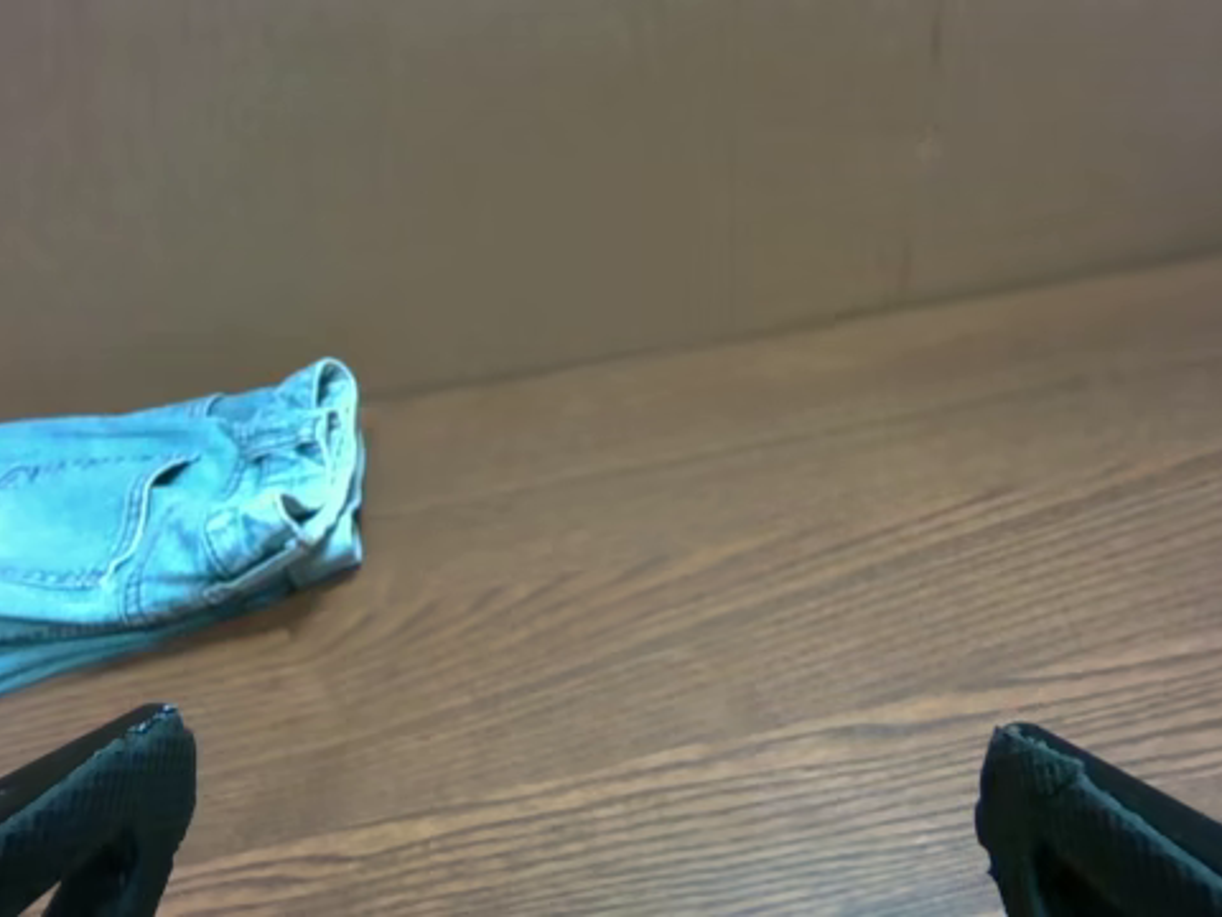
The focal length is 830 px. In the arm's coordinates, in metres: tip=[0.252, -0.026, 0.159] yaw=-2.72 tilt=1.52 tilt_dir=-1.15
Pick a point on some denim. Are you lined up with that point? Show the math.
Denim: pixel (85, 533)
Spot straight below the gripper: below the picture
Gap right in the picture ~ -0.273 m
Gap up in the picture ~ 0.281 m
Picture right, in the arm's axes = (cos(yaw), sin(yaw)) = (cos(-2.72), sin(-2.72)) = (-0.912, -0.409)
Picture up, in the arm's axes = (-sin(yaw), cos(yaw)) = (0.409, -0.912)
Move = gap right * picture right + gap up * picture up = -0.273 * (-0.912, -0.409) + 0.281 * (0.409, -0.912) = (0.364, -0.145) m
Target = tip + move = (0.252, -0.026) + (0.364, -0.145) = (0.616, -0.171) m
Length of the move = sqrt(0.364**2 + (-0.145)**2) = 0.392 m
Lined up (within 0.02 m)? 0.392 >= 0.02, so no
